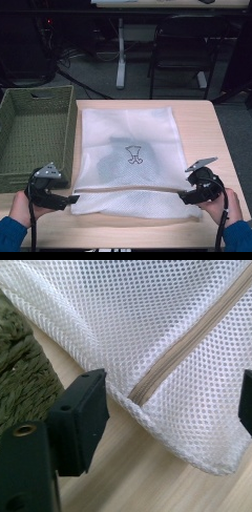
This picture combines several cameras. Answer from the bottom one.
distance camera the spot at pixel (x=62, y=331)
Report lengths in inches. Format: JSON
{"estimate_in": 7.5}

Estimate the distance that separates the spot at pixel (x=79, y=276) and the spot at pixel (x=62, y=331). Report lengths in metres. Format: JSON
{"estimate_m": 0.048}

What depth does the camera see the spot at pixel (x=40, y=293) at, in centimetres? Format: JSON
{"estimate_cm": 19.4}

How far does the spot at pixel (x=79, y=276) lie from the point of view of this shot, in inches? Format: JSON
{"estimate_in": 7.6}

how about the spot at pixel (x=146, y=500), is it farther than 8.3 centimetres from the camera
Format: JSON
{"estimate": true}

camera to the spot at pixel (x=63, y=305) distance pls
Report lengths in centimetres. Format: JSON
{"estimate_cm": 19.1}

